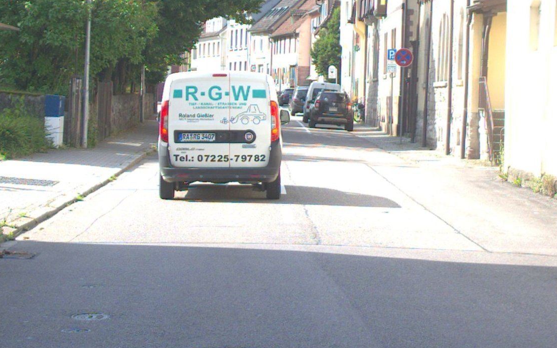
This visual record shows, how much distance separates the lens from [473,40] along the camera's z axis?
148ft

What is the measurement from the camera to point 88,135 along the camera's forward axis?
39475mm

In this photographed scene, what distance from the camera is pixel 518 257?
1706cm

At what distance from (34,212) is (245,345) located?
32.6 feet

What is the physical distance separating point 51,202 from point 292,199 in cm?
371

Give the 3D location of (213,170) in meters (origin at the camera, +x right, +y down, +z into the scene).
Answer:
(-0.90, -0.04, 23.70)

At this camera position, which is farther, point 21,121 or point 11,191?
point 21,121

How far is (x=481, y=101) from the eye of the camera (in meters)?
43.1

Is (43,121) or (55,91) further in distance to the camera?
(55,91)

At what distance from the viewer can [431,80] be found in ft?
183

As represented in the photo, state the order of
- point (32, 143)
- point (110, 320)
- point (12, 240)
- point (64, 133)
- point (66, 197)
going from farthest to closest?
point (64, 133) → point (32, 143) → point (66, 197) → point (12, 240) → point (110, 320)

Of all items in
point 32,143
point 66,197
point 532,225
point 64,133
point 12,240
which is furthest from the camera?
point 64,133

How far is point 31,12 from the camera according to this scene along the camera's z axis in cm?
4072

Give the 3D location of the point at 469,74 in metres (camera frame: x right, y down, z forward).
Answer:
(5.04, -2.60, 45.44)

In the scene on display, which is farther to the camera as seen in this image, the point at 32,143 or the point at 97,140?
the point at 97,140

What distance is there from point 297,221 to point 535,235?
2833 mm

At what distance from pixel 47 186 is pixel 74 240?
313 inches

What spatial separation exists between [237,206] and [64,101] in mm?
16201

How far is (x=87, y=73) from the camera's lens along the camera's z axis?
137 ft

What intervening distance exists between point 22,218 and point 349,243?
3.93 meters

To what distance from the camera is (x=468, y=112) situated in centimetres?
4539

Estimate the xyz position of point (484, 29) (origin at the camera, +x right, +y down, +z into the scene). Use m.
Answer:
(5.06, -3.53, 42.12)

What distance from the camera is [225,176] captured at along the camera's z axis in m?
23.7
